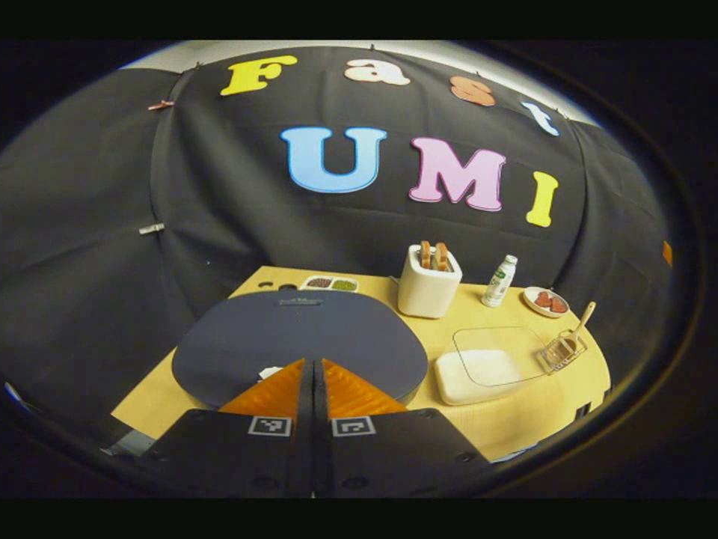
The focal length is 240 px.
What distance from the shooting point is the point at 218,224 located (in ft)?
2.567

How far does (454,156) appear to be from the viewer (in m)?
0.680

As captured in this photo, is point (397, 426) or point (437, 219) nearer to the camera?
point (397, 426)

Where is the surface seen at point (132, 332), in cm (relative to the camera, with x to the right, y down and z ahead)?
(-90.2, 29.3, 60.6)

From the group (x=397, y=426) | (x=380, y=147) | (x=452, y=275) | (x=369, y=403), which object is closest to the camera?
(x=397, y=426)

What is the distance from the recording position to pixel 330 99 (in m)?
0.576

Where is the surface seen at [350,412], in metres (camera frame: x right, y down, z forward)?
(0.000, 0.064, 0.079)

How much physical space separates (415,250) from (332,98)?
0.600m

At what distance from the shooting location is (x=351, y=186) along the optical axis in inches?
29.23

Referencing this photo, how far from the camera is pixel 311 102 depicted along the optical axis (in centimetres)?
57.6

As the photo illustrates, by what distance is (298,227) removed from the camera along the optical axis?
81.9cm

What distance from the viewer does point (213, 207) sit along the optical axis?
0.743 m

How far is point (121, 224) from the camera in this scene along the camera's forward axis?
525 mm

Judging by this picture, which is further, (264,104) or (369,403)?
(264,104)

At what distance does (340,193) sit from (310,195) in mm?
101

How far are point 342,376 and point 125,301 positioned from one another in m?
0.999

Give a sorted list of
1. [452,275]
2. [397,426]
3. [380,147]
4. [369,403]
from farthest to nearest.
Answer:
1. [380,147]
2. [452,275]
3. [369,403]
4. [397,426]

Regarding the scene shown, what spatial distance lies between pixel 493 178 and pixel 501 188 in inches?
1.92

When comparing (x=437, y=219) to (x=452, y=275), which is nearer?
(x=452, y=275)

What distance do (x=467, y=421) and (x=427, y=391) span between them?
0.338 ft

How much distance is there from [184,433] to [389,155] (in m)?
0.817

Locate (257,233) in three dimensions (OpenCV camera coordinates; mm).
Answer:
(-373, -154, 820)

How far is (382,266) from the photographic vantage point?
2.959ft
